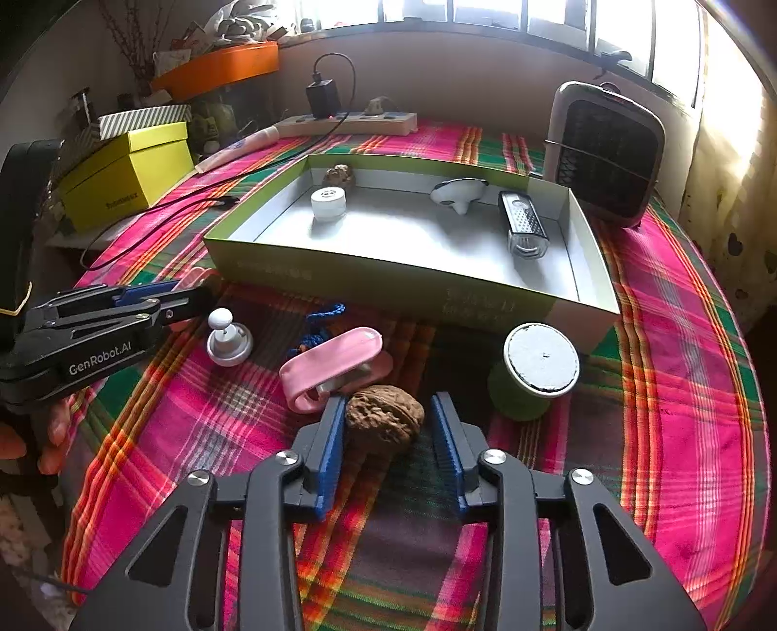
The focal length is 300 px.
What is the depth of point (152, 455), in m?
0.109
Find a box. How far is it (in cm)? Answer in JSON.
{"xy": [430, 241], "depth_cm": 20.0}
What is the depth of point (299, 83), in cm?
47.0
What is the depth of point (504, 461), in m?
0.074
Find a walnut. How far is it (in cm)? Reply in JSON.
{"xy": [384, 419], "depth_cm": 10.1}
